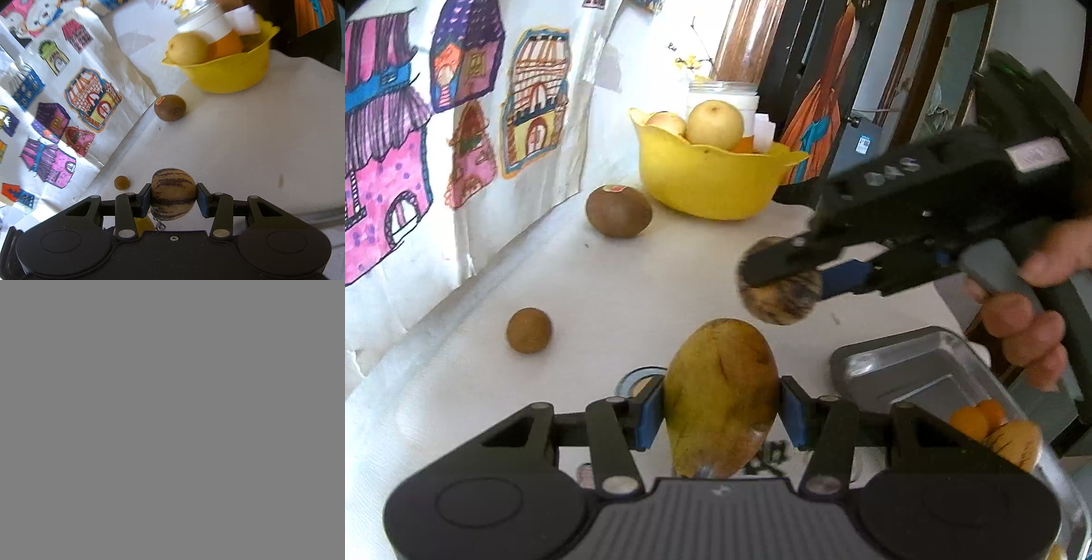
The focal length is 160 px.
**Question:** Find the distance between the striped pepino melon at pixel (173, 194) and the camera. A rough figure will do.
**Answer:** 12 cm

**Question:** Find the distance between the pear at pixel (187, 48) and the camera. A rough figure will do.
**Answer:** 18 cm

**Question:** Find the distance between the point at (61, 182) and the camera. A rough figure will do.
**Answer:** 25 cm

